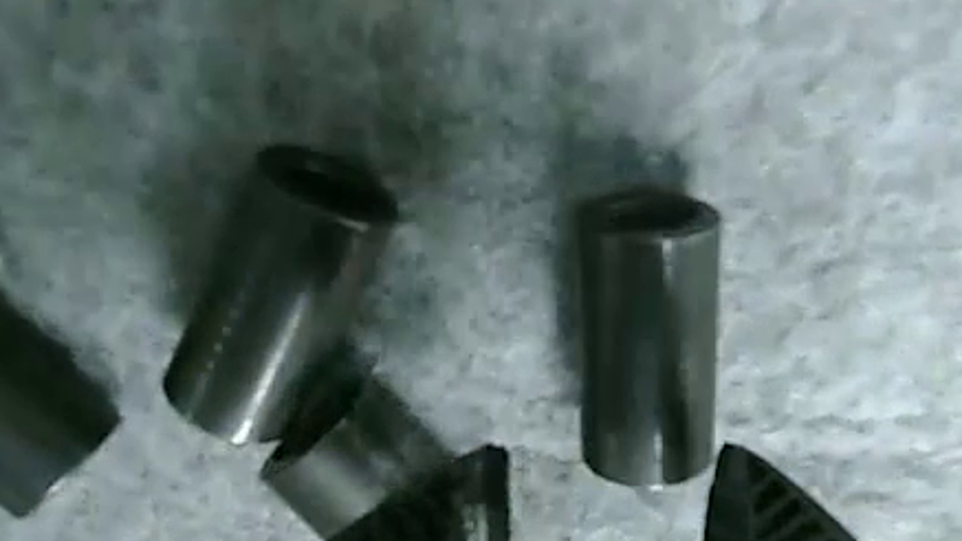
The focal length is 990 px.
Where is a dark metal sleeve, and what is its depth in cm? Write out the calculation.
Location: (309, 225)
Edge pixels: (215, 431), (338, 159)
Span in the image = sqrt((338 - 215)^2 + (431 - 159)^2) = 299 px
Actual span ≈ 3.6 cm
Depth = focal length * actual span / span in the image = 990 * 3.6 / 299 = 11.9 cm
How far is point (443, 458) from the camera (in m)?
0.14
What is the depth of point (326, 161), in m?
0.12
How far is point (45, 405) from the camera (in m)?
0.13
